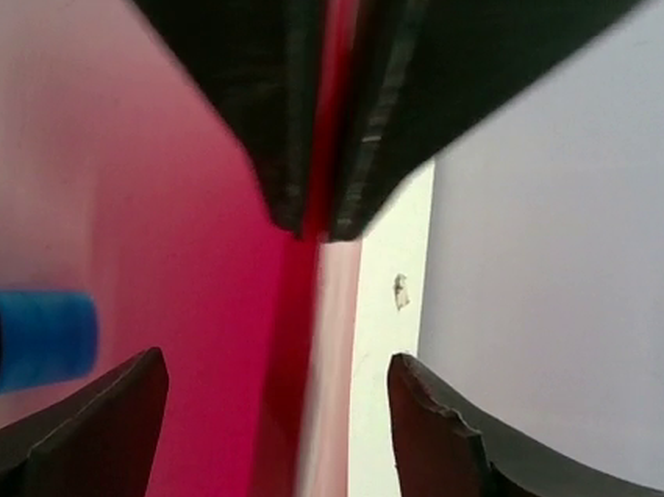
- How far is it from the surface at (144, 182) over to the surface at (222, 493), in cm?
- 13.4 centimetres
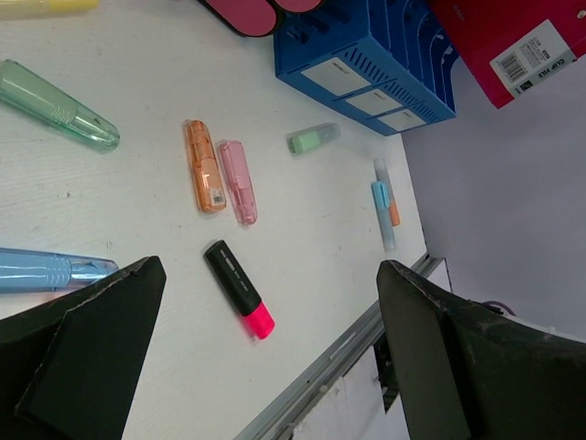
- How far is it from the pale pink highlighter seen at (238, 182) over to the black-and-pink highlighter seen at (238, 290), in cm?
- 10.4 centimetres
